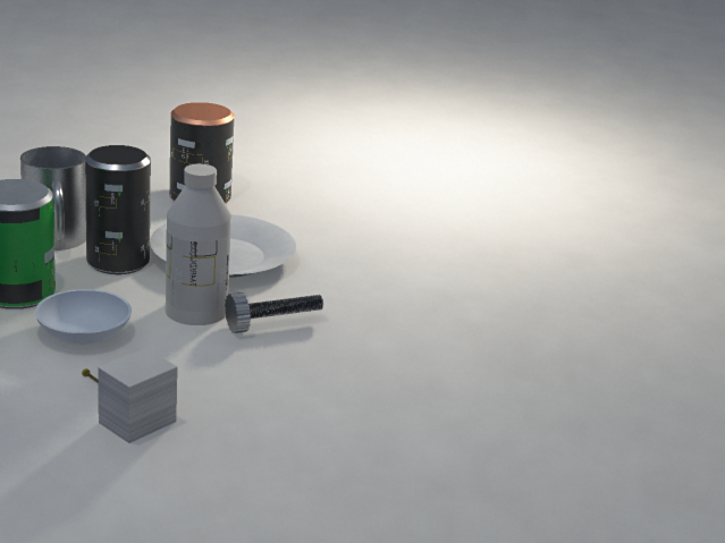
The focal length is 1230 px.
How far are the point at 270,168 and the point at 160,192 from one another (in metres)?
0.166

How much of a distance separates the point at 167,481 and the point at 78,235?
445 millimetres

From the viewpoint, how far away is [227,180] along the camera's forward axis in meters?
1.450

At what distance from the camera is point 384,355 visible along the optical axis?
3.835ft

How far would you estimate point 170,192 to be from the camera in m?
1.457

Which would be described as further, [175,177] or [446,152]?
[446,152]

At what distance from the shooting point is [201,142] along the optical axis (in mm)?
1407

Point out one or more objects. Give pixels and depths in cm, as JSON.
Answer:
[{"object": "block", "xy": [137, 395], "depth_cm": 98.8}, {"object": "bottle", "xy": [197, 251], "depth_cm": 115.6}]

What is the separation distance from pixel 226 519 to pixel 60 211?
18.41 inches

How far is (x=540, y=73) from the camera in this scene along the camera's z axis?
2093 millimetres

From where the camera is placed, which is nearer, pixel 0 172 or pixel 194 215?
pixel 194 215

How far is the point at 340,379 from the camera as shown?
1122mm

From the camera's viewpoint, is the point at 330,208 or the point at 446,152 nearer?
the point at 330,208

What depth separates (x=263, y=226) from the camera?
1378 millimetres

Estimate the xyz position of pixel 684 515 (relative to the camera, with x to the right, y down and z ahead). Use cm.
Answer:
(25.4, 19.2, 97.9)

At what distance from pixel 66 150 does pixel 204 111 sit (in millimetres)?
178

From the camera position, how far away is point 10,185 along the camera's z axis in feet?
3.883

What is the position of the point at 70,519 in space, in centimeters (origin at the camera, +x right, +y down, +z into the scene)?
(-21.6, 18.4, 90.5)
